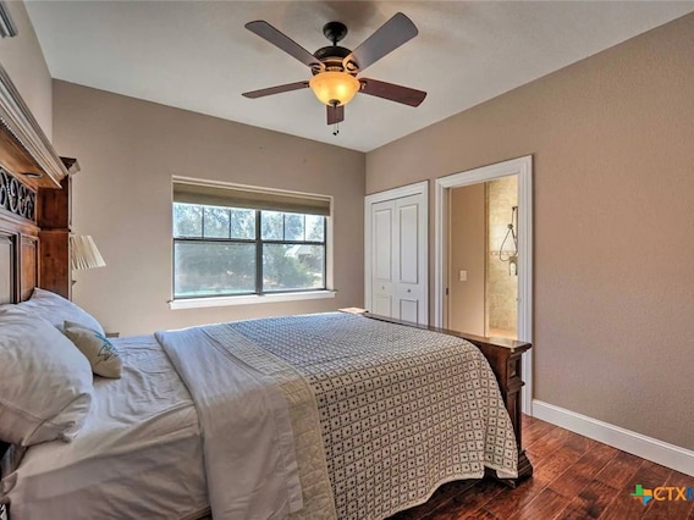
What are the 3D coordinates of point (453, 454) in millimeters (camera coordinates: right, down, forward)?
(529, 967, 1770)

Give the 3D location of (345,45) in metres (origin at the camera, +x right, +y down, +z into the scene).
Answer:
(-0.01, -1.47, 2.44)

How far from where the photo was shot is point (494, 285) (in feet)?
17.8

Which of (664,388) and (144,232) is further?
(144,232)

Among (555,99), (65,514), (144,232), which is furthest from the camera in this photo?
(144,232)

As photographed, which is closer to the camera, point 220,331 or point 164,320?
point 220,331

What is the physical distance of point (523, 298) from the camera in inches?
116

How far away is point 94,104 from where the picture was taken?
9.96 ft

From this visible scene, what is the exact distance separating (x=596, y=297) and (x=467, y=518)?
173 cm

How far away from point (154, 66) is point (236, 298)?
221cm

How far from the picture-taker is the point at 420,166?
396 cm

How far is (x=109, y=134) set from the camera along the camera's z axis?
3114 millimetres

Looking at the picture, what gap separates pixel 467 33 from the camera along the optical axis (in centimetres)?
226

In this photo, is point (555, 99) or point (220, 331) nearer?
point (220, 331)

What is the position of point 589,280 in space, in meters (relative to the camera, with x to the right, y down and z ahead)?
(1.73, 0.14, 2.55)

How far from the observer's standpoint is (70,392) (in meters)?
1.08

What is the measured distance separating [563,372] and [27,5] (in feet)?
13.8

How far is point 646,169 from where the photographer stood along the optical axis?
2.26 m

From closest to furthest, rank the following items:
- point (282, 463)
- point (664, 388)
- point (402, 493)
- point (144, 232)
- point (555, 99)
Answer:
point (282, 463), point (402, 493), point (664, 388), point (555, 99), point (144, 232)

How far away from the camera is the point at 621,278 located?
94.0 inches

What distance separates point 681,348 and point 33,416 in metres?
3.09

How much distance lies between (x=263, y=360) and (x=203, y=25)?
205 cm

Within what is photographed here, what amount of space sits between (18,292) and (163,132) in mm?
2067
